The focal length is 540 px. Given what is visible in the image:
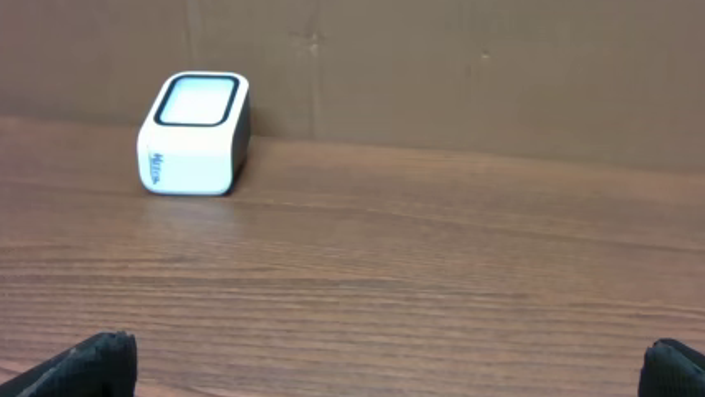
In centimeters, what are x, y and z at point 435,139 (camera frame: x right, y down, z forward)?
(9.9, -7.0, 62.3)

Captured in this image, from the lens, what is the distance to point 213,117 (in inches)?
20.63

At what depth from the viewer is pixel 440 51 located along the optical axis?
573 mm

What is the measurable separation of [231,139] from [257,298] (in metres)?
0.17

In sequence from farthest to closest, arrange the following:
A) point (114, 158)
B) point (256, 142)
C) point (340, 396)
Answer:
point (256, 142)
point (114, 158)
point (340, 396)

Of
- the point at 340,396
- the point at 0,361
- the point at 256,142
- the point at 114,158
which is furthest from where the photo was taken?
the point at 256,142

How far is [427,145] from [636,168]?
238mm

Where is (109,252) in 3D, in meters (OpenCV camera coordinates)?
(-0.195, 0.043, 0.446)

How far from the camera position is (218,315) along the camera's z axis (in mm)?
379

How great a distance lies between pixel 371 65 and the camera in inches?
23.51

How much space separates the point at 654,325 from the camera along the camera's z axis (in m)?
0.36

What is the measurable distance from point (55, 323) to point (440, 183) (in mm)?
353

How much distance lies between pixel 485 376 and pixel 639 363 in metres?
0.10

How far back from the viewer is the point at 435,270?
1.383 feet

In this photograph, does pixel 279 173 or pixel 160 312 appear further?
pixel 279 173

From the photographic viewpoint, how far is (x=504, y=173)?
56.9 cm

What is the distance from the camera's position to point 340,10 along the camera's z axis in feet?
1.89

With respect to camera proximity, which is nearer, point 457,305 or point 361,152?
point 457,305

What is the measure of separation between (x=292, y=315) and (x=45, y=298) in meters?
0.18

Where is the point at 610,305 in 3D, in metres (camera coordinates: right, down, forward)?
(0.188, 0.078, 0.382)

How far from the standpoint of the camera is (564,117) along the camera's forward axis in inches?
22.79

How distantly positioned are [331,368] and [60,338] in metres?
0.18
